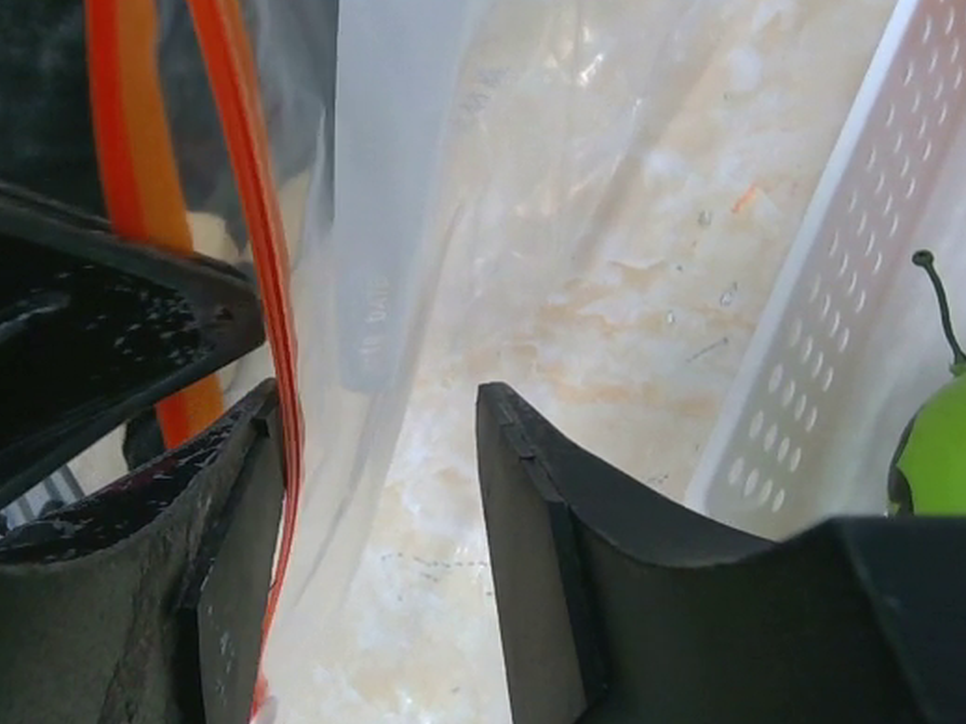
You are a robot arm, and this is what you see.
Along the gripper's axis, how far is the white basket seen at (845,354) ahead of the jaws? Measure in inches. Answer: 2.6 inches
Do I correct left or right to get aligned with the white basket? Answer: right
